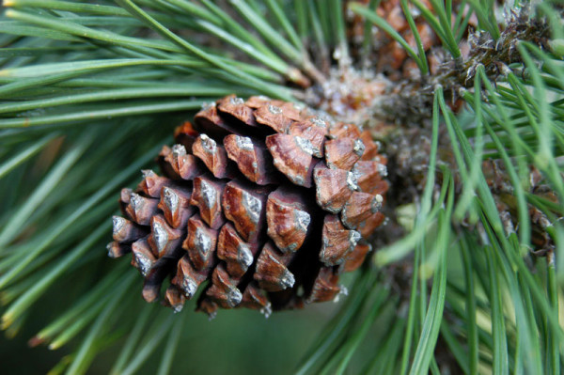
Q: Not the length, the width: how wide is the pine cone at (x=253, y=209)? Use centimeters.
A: 4.7
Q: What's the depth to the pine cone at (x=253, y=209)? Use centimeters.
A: 13.6
